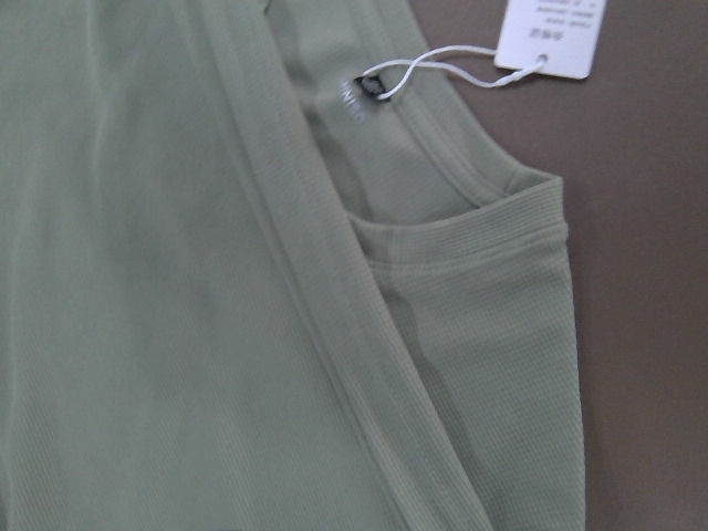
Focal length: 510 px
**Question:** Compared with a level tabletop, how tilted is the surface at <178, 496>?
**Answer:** 0 deg

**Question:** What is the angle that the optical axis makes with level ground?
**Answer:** 76 deg

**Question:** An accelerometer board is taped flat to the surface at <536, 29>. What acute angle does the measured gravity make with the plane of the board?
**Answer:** 88 deg

